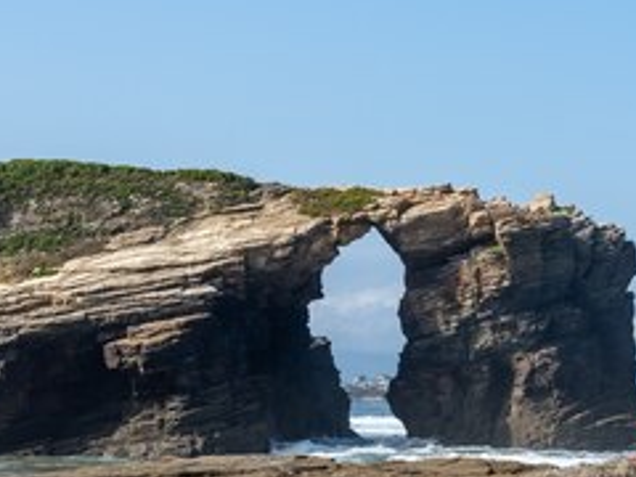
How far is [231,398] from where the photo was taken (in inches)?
1968

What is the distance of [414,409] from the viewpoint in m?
56.6

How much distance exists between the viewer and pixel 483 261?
53.9 meters

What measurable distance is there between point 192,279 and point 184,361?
8.52 feet

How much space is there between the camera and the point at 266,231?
171 feet

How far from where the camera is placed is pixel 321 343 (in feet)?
216

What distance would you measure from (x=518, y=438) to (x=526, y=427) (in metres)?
0.51

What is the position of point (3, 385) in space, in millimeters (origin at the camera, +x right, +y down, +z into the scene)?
(-8089, 3809, 49507)

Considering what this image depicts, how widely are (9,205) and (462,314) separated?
46.3 ft

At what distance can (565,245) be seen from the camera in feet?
180

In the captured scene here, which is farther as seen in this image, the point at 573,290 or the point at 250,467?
the point at 573,290

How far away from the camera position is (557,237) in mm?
54536

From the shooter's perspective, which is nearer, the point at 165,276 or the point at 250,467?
the point at 250,467

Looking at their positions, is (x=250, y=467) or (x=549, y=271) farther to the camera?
(x=549, y=271)

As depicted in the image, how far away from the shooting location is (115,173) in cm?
5859

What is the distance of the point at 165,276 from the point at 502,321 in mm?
9926

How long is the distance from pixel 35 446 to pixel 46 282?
15.0 feet

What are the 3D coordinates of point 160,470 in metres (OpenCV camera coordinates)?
(-1.53, 2.26, 18.51)

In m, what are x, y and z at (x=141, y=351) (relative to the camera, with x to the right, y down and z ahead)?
(-4.53, 2.92, 49.17)

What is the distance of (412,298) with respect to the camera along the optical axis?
5562 cm

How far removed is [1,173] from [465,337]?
15716 mm
